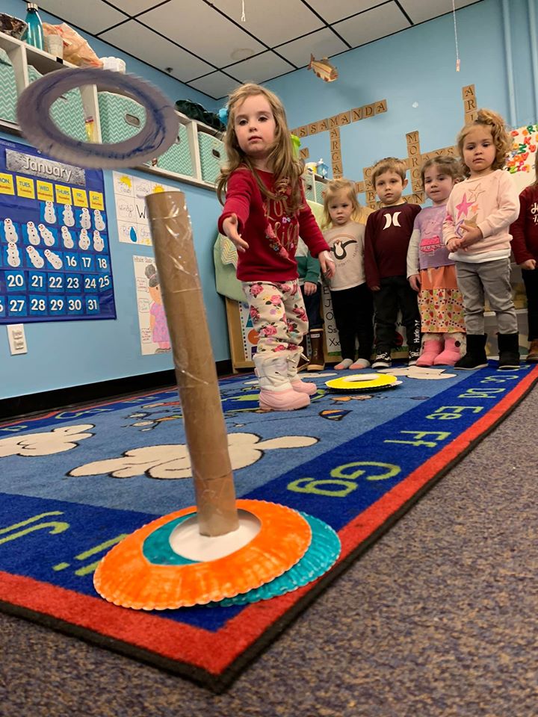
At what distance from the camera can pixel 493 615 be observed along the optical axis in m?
0.36

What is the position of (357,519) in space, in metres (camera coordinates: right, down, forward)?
(0.09, 0.16, 0.52)

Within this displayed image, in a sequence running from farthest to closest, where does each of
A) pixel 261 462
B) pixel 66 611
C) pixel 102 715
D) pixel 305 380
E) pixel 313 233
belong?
pixel 305 380 > pixel 313 233 > pixel 261 462 > pixel 66 611 > pixel 102 715

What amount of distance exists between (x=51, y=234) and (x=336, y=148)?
2.44m

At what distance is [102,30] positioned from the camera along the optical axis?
3074 mm

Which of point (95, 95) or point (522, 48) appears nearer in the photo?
point (95, 95)

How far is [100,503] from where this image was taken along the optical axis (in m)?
0.65

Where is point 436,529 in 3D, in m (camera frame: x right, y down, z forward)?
(0.16, 0.16, 0.50)

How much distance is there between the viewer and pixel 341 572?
42cm

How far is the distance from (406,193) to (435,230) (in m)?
1.53

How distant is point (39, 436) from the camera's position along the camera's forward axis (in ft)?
3.97

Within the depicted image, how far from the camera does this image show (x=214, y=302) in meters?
2.55

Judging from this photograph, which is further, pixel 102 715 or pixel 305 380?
pixel 305 380

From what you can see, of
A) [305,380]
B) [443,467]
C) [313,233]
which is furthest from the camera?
[305,380]

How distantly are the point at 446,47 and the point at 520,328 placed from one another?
7.09 ft

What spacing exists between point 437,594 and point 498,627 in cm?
5

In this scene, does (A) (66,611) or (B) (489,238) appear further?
(B) (489,238)

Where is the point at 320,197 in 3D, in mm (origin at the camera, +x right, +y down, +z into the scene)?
(331, -1041, 3355)

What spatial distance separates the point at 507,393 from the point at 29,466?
97cm

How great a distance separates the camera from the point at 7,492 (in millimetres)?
749

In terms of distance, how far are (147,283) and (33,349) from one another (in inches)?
22.9

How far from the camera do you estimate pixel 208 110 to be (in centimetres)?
399

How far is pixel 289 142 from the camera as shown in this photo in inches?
52.4
